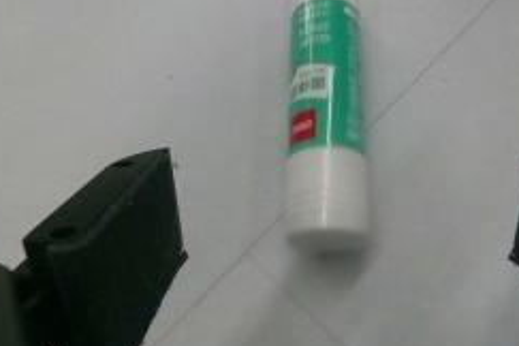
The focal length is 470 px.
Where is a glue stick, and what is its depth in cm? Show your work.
Location: (325, 103)
Edge pixels: (289, 111), (362, 108)
Size in pixels = sqrt((362 - 289)^2 + (111 - 108)^2) = 73 px
Actual size: about 2.2 cm
Distance from the camera = focal length * actual size / size in pixels = 470 * 2.2 / 73 = 14.2 cm
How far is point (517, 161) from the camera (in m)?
0.155
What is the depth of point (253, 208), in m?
0.158
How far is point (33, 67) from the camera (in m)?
0.186
